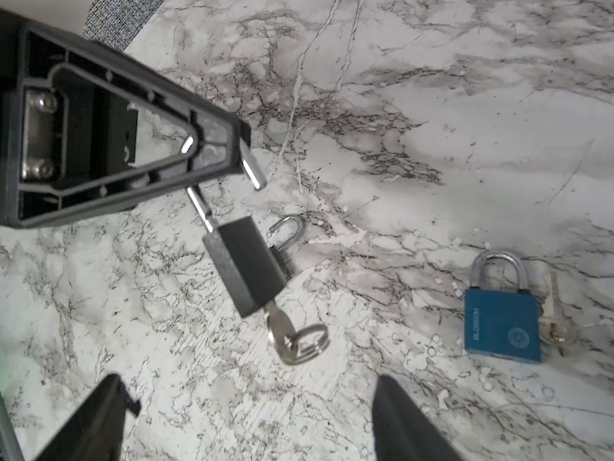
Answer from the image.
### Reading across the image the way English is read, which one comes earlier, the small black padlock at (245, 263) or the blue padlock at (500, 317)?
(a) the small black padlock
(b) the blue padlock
a

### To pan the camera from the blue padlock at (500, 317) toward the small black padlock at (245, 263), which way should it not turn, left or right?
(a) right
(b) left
a

